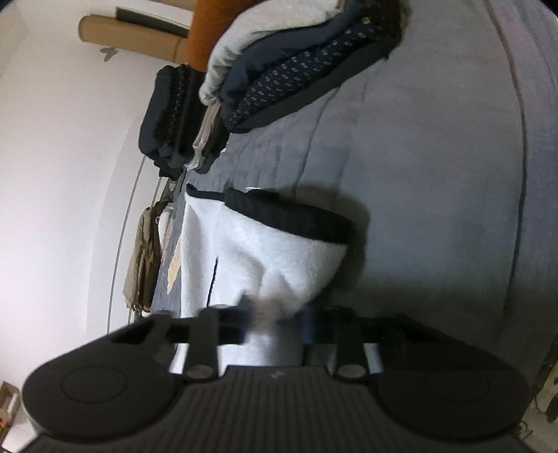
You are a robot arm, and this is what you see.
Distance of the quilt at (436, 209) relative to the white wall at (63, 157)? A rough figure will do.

Roughly 214 cm.

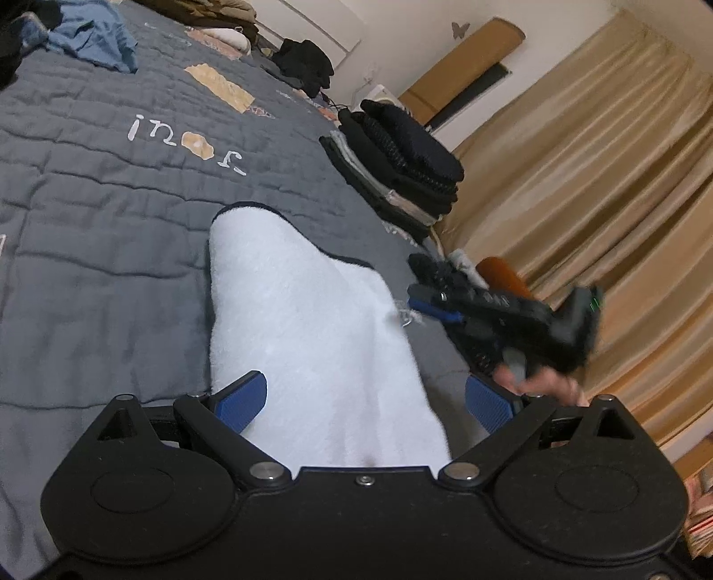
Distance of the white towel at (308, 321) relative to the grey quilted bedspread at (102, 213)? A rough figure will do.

Roughly 20 cm.

